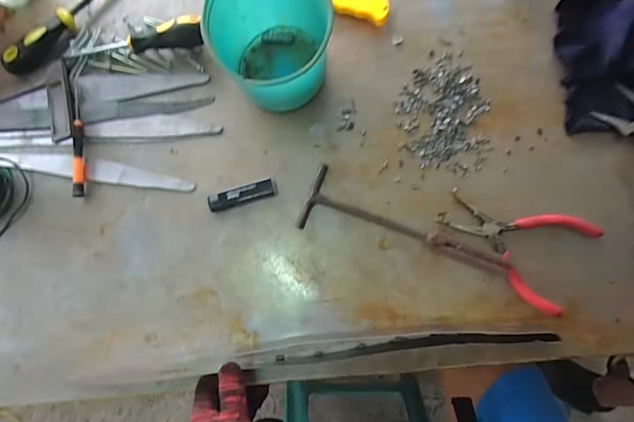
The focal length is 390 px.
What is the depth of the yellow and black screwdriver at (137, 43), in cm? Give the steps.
Opposite edges: (65, 55), (204, 42)
Actual size across the line of sight ≈ 17.1 cm
Size in the image = √((204 − 65)² + (55 − 42)²) = 140 px
Distance = focal length × actual size ÷ size in the image = 390 × 17.1 ÷ 140 = 47.6 cm
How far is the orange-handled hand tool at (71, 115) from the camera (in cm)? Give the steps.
Opposite edges: (61, 59), (74, 197)
Actual size across the line of sight ≈ 17.3 cm
Size in the image = √((74 − 61)² + (197 − 59)²) = 139 px
Distance = focal length × actual size ÷ size in the image = 390 × 17.3 ÷ 139 = 48.5 cm
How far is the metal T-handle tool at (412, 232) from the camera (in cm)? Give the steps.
Opposite edges: (297, 221), (511, 265)
Actual size across the line of sight ≈ 23.8 cm
Size in the image = √((511 − 297)² + (265 − 221)²) = 218 px
Distance = focal length × actual size ÷ size in the image = 390 × 23.8 ÷ 218 = 42.6 cm
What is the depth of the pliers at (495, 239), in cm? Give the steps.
Opposite edges: (453, 188), (560, 314)
Actual size across the line of sight ≈ 17.3 cm
Size in the image = √((560 − 453)² + (314 − 188)²) = 165 px
Distance = focal length × actual size ÷ size in the image = 390 × 17.3 ÷ 165 = 40.9 cm
